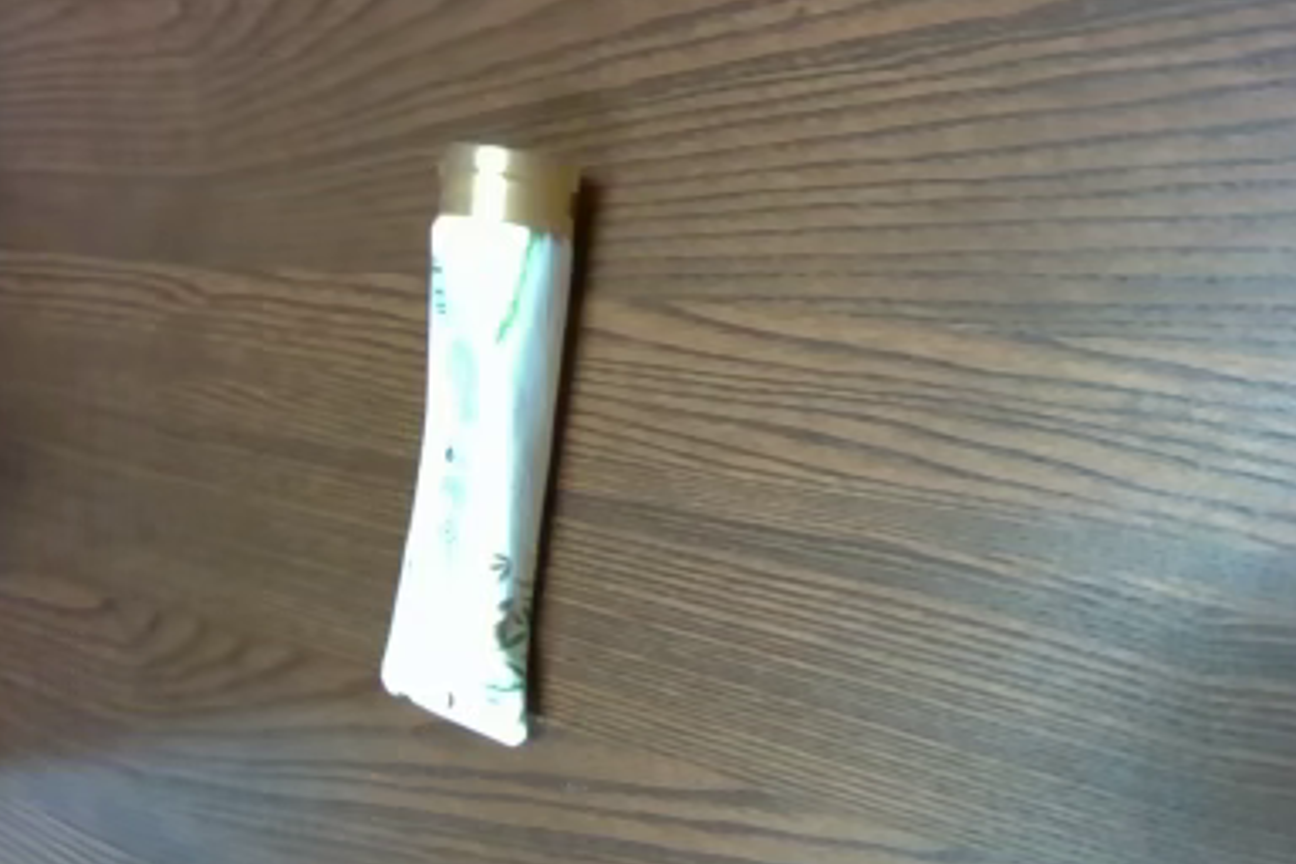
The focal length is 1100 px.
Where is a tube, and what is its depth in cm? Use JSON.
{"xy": [501, 237], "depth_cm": 37.5}
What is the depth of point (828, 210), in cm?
36.7
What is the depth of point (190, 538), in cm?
50.4
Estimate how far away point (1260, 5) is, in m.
0.310
